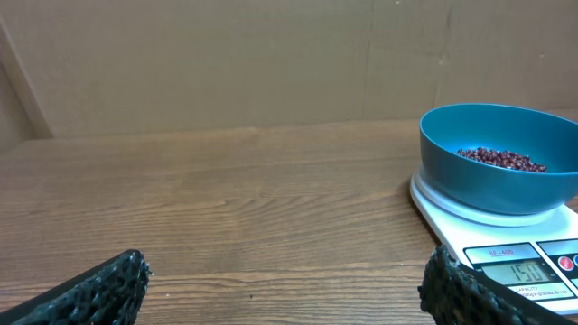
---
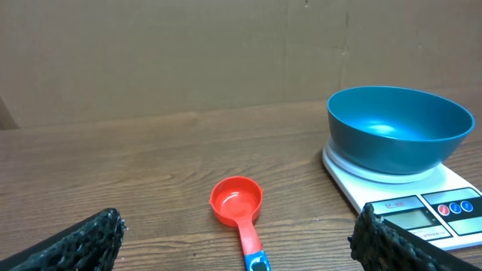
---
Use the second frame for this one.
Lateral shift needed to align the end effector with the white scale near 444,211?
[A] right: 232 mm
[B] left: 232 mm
[A]
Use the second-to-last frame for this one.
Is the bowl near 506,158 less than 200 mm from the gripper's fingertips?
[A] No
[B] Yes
[A]
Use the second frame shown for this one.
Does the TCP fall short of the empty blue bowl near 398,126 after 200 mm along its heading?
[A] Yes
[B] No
[A]
